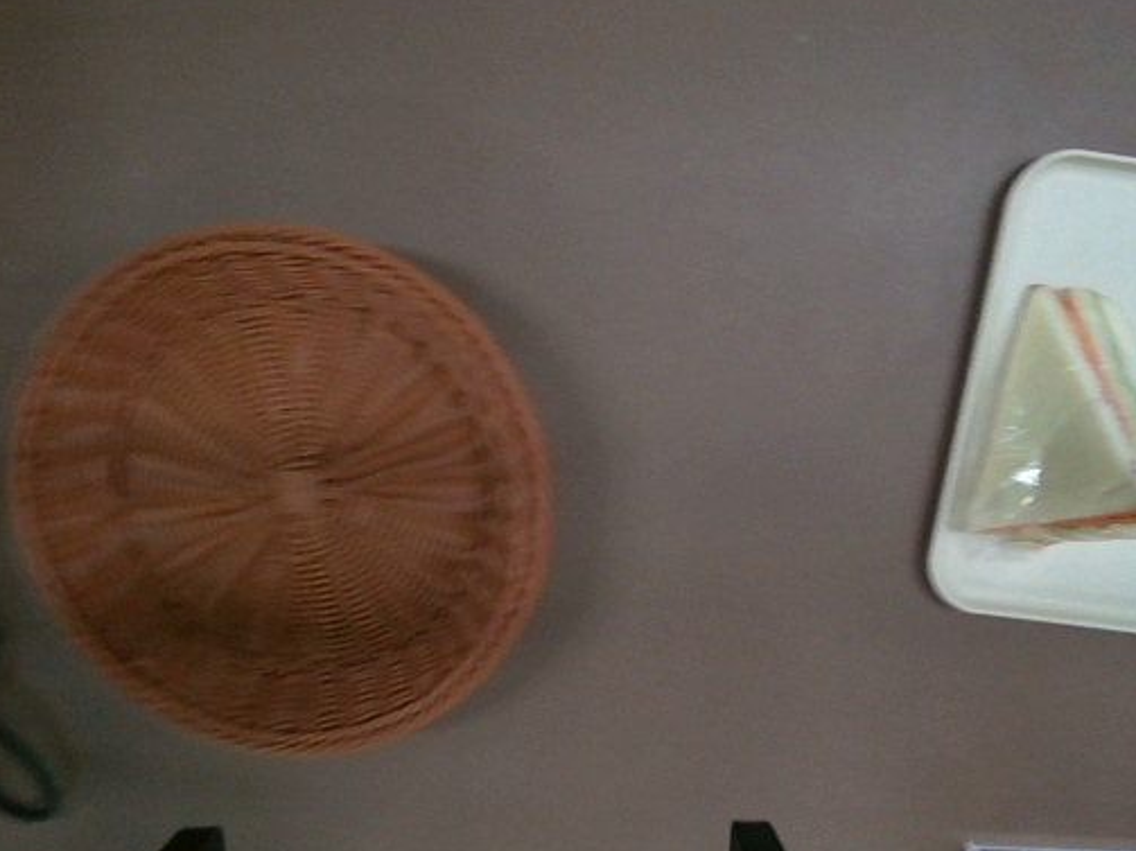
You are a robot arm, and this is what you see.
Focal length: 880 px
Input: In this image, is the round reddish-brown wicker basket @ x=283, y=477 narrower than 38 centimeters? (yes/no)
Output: Yes.
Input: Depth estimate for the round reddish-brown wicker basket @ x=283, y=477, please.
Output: Looks like 51.5 centimeters.
